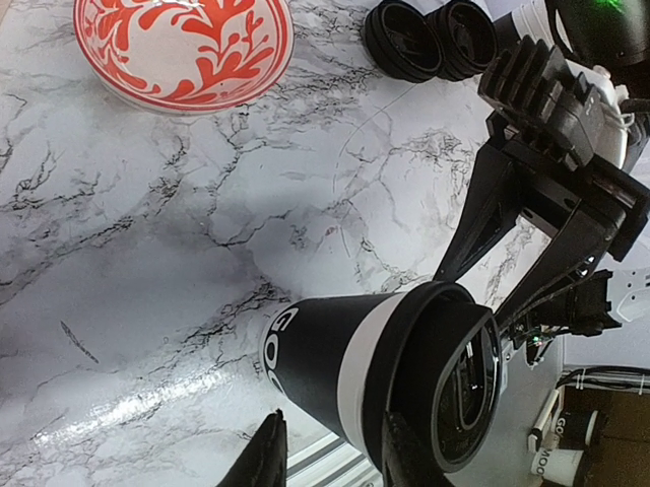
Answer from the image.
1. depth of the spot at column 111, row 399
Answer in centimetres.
About 14.6 centimetres
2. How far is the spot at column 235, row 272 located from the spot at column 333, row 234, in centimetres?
About 7.9 centimetres
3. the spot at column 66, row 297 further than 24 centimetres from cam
No
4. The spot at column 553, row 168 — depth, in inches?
About 5.3 inches
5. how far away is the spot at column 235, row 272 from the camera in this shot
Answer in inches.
About 7.8 inches
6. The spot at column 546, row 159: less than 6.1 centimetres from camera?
No
